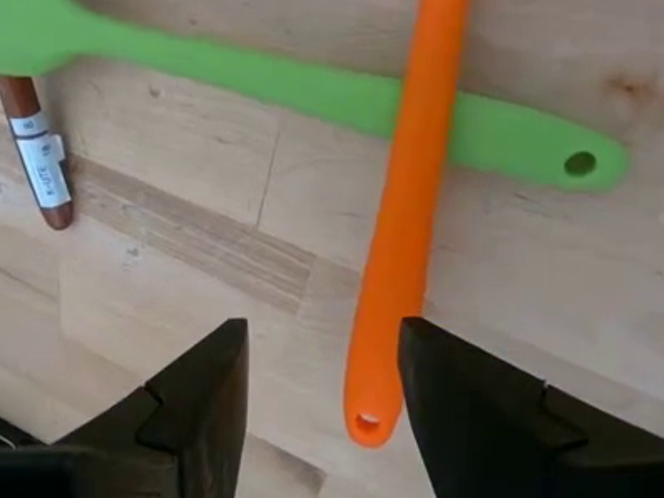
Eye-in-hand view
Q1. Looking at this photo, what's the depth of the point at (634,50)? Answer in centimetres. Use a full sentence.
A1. The z-distance from the camera to the point at (634,50) is 12.0 cm.

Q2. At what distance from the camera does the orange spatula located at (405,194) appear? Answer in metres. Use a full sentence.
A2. From the viewpoint of this photo, the orange spatula located at (405,194) is 0.129 m away.

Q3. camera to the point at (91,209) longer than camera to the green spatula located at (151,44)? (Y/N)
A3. Y

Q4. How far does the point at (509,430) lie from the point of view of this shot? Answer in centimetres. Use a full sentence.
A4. The point at (509,430) lies at roughly 6.8 cm from the camera.

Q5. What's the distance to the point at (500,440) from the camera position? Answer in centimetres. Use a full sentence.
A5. In camera coordinates, the point at (500,440) has a depth of 7.0 cm.

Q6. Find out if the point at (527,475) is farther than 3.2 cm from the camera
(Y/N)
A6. Y

